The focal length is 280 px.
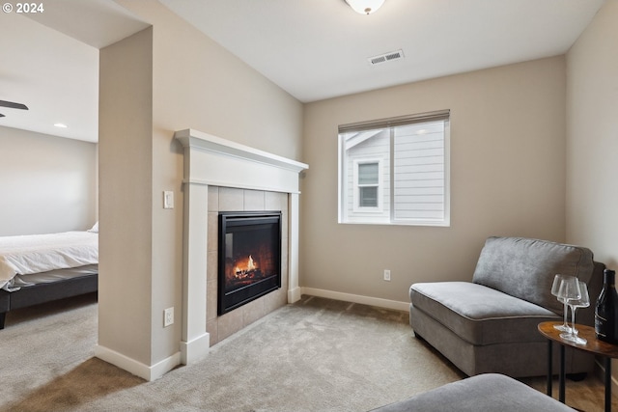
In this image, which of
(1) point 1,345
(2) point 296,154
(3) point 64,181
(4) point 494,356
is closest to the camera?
(4) point 494,356

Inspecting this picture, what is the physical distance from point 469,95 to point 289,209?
2258 millimetres

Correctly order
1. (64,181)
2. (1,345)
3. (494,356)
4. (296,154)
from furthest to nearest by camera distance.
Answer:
(64,181) > (296,154) > (1,345) > (494,356)

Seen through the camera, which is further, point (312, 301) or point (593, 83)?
point (312, 301)

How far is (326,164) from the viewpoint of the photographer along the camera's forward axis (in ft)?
11.8

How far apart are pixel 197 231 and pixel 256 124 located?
130 centimetres

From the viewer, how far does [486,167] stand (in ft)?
9.20

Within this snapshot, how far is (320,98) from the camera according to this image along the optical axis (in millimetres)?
3600

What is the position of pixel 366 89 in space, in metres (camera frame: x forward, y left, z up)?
(3.29, -0.66, 1.35)

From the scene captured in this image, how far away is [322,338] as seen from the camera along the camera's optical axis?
2.49 metres

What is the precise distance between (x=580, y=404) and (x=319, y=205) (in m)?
2.71

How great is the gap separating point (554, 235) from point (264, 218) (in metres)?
2.72

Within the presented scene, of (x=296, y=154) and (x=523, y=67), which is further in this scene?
(x=296, y=154)

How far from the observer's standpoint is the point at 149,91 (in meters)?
1.91

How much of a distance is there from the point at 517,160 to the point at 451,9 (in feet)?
5.03

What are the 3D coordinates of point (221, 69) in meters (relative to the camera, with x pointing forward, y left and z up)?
(2.48, 0.76, 1.19)

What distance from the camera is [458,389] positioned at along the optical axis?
39.4 inches

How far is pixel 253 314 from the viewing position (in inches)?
111

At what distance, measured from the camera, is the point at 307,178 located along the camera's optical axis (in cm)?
369

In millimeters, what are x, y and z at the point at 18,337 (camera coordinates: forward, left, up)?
(2508, 2556, -1157)

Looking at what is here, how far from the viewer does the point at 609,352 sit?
1260 millimetres

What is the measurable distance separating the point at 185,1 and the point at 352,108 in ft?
6.71
